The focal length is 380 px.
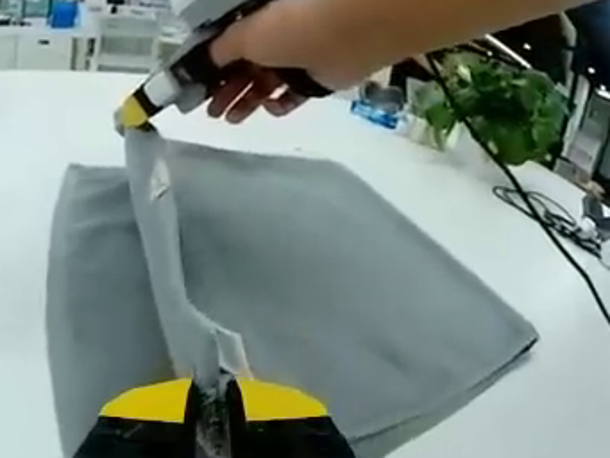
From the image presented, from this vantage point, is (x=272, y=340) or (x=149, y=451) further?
(x=272, y=340)

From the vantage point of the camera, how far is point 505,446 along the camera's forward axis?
0.20 meters

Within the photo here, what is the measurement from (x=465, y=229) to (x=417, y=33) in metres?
0.39

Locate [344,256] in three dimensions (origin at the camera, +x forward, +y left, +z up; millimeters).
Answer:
(352, -37, -26)

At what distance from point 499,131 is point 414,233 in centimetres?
49.8

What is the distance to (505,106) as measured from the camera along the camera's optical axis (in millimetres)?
752

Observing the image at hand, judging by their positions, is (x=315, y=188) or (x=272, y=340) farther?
(x=315, y=188)

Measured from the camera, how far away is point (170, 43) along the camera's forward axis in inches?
92.92

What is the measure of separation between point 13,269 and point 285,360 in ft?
0.63

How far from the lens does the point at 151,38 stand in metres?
2.27

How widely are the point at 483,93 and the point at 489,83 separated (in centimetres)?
3.3

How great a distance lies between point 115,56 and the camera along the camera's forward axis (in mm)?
2178

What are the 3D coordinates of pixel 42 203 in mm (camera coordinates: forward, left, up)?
(278, 230, 21)

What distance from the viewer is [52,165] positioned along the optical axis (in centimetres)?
34.1

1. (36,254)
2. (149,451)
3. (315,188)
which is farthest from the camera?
(315,188)

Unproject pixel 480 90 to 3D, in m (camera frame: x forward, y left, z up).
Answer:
(0.772, -0.419, 0.305)

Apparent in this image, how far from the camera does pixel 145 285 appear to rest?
0.785ft

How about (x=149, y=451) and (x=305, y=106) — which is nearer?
(x=149, y=451)

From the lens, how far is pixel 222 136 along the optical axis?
57.2 cm

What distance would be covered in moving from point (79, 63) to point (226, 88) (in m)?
2.60

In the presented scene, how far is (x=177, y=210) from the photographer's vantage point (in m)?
0.34

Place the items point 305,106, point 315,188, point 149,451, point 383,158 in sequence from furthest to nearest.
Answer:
point 305,106 → point 383,158 → point 315,188 → point 149,451

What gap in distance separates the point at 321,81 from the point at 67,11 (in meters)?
3.38
